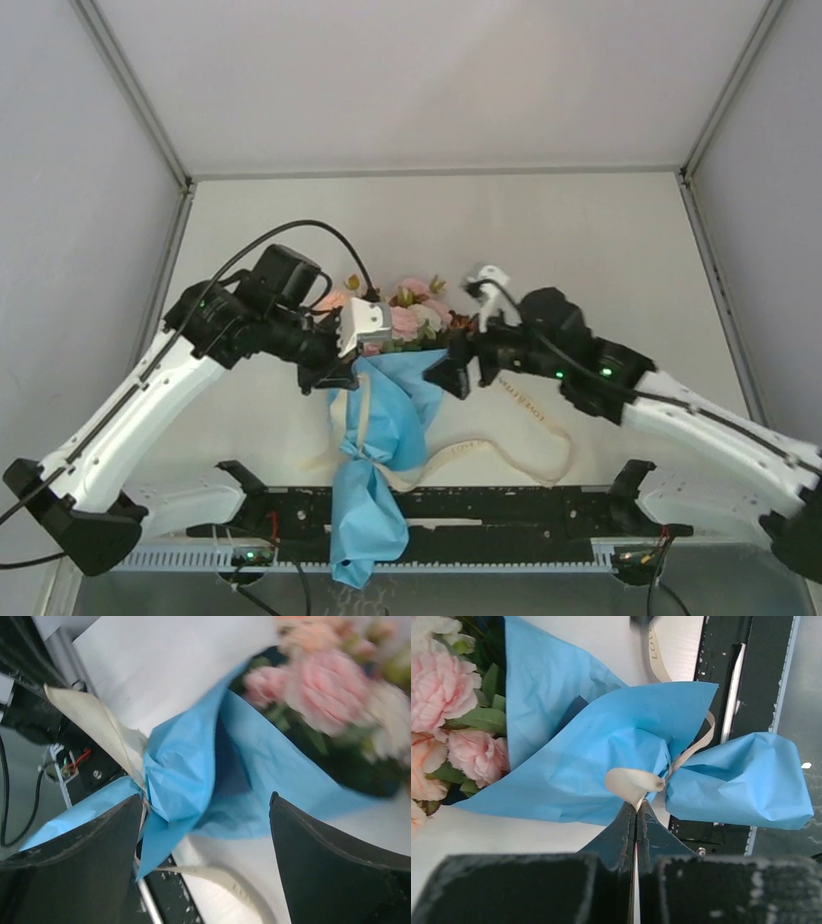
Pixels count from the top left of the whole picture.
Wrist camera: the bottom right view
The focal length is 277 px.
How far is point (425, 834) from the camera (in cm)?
34.7
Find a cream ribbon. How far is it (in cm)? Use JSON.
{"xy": [633, 784], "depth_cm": 14.1}
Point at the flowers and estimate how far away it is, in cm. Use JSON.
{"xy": [427, 686], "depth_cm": 21.2}
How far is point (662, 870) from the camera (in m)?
0.04
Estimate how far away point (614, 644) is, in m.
0.35
